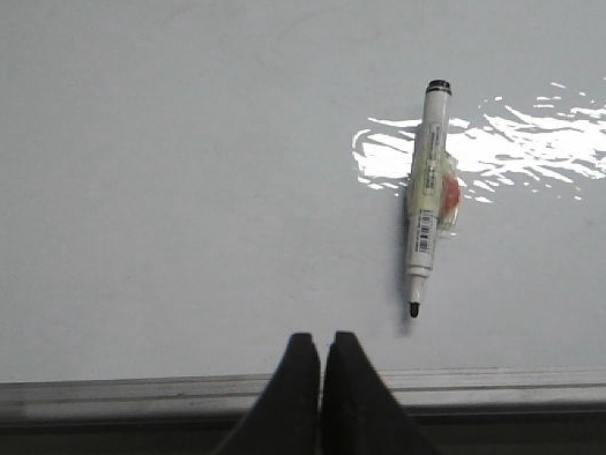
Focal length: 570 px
Which is closer to where the photo was taken from, point column 241, row 360 or point column 351, row 82?
A. point column 351, row 82 B. point column 241, row 360
B
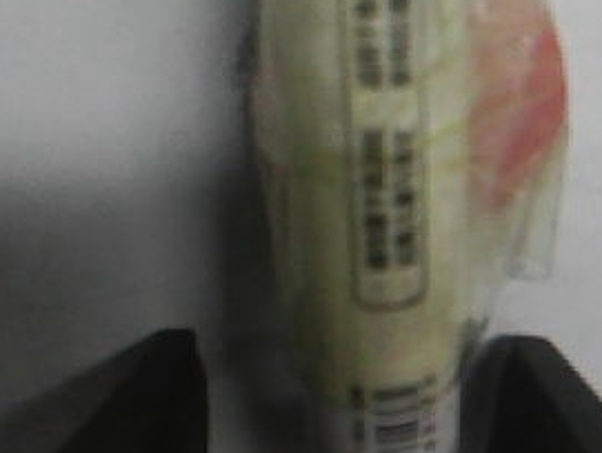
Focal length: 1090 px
Which is closer to where the photo was taken from, point column 352, row 272 or point column 138, row 300?
A. point column 352, row 272 B. point column 138, row 300
A
